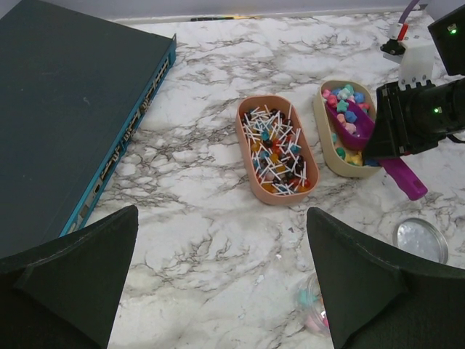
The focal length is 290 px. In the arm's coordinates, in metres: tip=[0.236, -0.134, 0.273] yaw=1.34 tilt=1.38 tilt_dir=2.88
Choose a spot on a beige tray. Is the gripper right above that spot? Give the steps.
Beige tray: at (341, 167)
Where the gripper would land: (205, 287)
Error right in the image ≈ 0.210 m
Error up in the image ≈ 0.180 m
Image right, in the arm's axes = (cos(yaw), sin(yaw)) = (cos(1.34), sin(1.34)) = (0.229, 0.973)
Image up, in the arm's axes = (-sin(yaw), cos(yaw)) = (-0.973, 0.229)
Move = error right * image right + error up * image up = 0.210 * (0.229, 0.973) + 0.180 * (-0.973, 0.229) = (-0.127, 0.246) m
New position = tip + move = (0.236, -0.134) + (-0.127, 0.246) = (0.109, 0.112) m
Length of the move = sqrt((-0.127)^2 + 0.246^2) = 0.277 m
Lined up (within 0.02 m)? 0.277 >= 0.02, so no
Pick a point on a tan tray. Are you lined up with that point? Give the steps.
Tan tray: at (273, 101)
Where the gripper would land: (205, 287)
Error right in the image ≈ 0.104 m
Error up in the image ≈ 0.304 m
Image right, in the arm's axes = (cos(yaw), sin(yaw)) = (cos(1.34), sin(1.34)) = (0.229, 0.973)
Image up, in the arm's axes = (-sin(yaw), cos(yaw)) = (-0.973, 0.229)
Move = error right * image right + error up * image up = 0.104 * (0.229, 0.973) + 0.304 * (-0.973, 0.229) = (-0.272, 0.171) m
New position = tip + move = (0.236, -0.134) + (-0.272, 0.171) = (-0.036, 0.037) m
Length of the move = sqrt((-0.272)^2 + 0.171^2) = 0.321 m
Lined up (within 0.02 m)? 0.321 >= 0.02, so no
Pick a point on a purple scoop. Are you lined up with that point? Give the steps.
Purple scoop: at (407, 181)
Where the gripper would land: (205, 287)
Error right in the image ≈ 0.281 m
Error up in the image ≈ 0.136 m
Image right, in the arm's axes = (cos(yaw), sin(yaw)) = (cos(1.34), sin(1.34)) = (0.229, 0.973)
Image up, in the arm's axes = (-sin(yaw), cos(yaw)) = (-0.973, 0.229)
Move = error right * image right + error up * image up = 0.281 * (0.229, 0.973) + 0.136 * (-0.973, 0.229) = (-0.068, 0.305) m
New position = tip + move = (0.236, -0.134) + (-0.068, 0.305) = (0.168, 0.171) m
Length of the move = sqrt((-0.068)^2 + 0.305^2) = 0.312 m
Lined up (within 0.02 m)? 0.312 >= 0.02, so no
